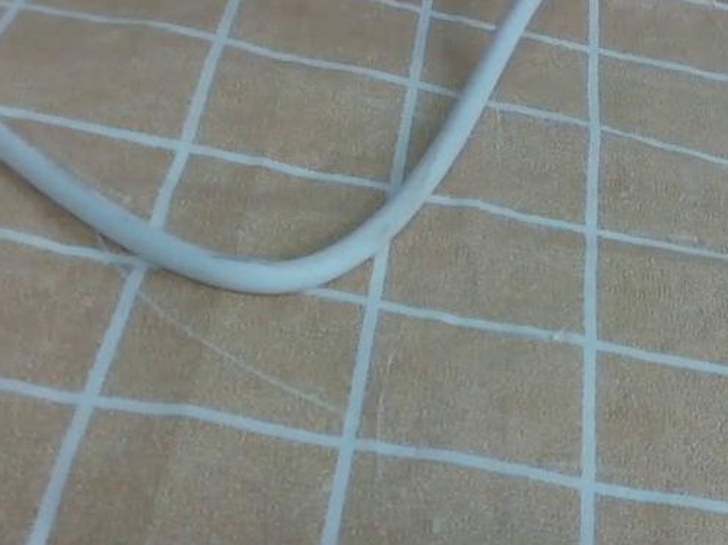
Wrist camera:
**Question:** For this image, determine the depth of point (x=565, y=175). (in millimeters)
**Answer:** approximately 319 millimeters

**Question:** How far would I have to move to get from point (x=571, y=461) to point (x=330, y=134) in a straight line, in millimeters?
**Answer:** approximately 100 millimeters

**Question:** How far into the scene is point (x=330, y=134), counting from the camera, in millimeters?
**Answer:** approximately 310 millimeters

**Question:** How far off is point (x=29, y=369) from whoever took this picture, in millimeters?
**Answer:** approximately 245 millimeters

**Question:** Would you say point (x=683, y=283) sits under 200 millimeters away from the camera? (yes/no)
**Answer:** no

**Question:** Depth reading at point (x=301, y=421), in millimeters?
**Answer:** approximately 249 millimeters

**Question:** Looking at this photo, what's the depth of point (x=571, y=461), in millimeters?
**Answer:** approximately 255 millimeters

